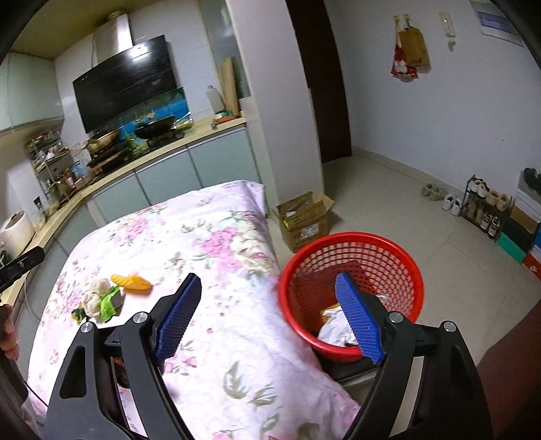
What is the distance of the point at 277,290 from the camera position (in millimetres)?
272

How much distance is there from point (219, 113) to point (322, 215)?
1126 mm

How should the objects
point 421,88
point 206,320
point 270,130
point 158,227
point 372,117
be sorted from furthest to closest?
point 372,117, point 421,88, point 270,130, point 158,227, point 206,320

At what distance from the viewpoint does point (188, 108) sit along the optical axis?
4.735ft

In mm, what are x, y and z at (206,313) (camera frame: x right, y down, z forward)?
(-84, 122, 245)

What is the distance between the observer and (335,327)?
303 millimetres

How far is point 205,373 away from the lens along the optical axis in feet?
0.579

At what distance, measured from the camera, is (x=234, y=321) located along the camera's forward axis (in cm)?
22.9

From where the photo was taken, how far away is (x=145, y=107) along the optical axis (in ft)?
4.204

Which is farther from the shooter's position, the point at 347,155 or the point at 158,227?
the point at 347,155

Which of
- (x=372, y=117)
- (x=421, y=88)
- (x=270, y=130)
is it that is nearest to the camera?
(x=270, y=130)

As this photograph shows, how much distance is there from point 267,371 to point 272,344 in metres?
0.032

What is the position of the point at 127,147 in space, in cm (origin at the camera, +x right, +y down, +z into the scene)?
(-111.5, -57.1, 127.4)

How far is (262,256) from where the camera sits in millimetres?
325

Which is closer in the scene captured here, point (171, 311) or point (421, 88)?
point (171, 311)

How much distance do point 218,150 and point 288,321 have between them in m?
1.168

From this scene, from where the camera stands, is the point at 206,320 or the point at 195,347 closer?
the point at 195,347

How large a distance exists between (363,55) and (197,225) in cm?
217.3

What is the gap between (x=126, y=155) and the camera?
1220 mm

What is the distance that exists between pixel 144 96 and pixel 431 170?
2.468 meters

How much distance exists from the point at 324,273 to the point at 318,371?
0.203 m

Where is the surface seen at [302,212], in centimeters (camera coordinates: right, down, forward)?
(17.8, -4.1, 116.1)

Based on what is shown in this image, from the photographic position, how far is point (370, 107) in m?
1.750
